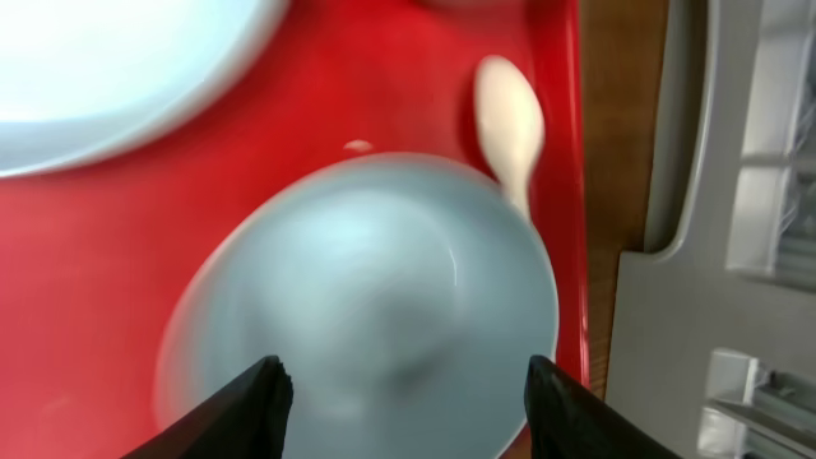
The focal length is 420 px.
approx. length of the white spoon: 7 centimetres
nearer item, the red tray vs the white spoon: The red tray
